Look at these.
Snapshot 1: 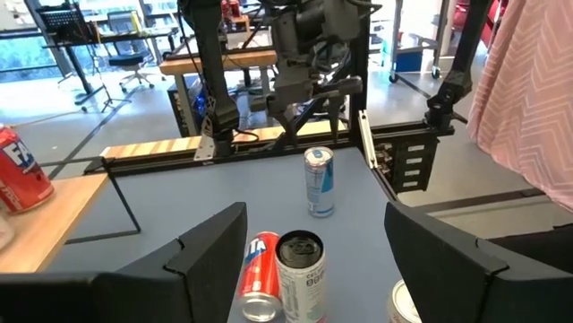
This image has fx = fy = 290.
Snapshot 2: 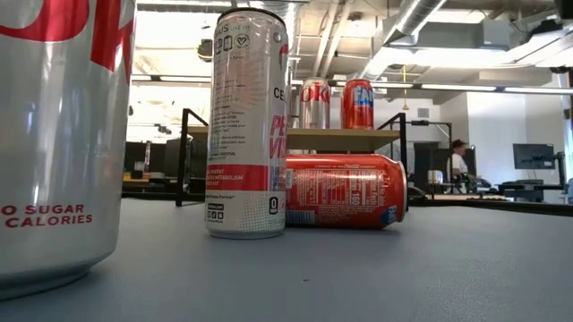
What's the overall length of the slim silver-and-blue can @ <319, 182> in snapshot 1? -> About 13.9 cm.
